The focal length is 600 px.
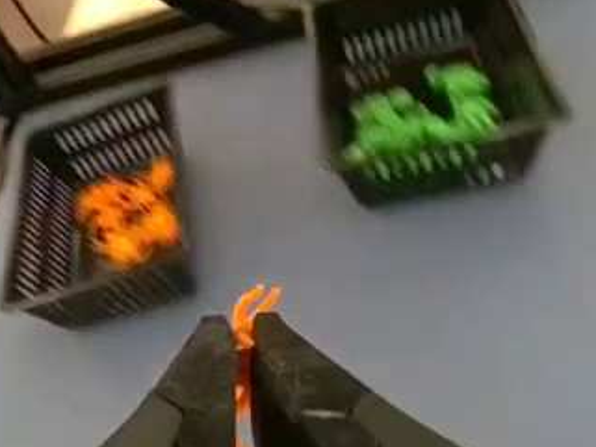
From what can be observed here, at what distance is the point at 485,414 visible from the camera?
0.274 metres

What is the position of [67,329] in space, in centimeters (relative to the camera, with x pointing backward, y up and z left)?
(-34.3, -6.4, 13.9)

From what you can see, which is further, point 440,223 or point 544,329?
point 440,223

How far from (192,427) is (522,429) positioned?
23.6 centimetres

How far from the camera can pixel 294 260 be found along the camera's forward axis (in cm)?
34.6

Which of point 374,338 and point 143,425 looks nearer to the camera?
point 143,425

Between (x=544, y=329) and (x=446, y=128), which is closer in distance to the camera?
(x=544, y=329)

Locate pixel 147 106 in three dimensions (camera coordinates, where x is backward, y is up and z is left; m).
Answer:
(-0.399, 0.079, 0.102)

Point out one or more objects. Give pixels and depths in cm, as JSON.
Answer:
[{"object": "orange tray", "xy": [99, 225], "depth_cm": 39.0}, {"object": "green tray", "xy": [433, 104], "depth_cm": 38.9}, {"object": "orange trinket", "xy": [242, 349], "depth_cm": 9.0}]

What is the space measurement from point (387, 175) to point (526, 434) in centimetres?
13.6

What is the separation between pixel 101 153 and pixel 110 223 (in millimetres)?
58

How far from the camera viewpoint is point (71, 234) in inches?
15.45

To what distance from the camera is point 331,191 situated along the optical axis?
1.221 ft

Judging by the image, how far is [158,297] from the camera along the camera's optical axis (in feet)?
1.093

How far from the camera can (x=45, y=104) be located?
50.5 cm

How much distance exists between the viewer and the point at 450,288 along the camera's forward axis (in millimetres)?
316

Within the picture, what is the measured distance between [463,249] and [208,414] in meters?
0.276

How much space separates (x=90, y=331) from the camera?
346 millimetres
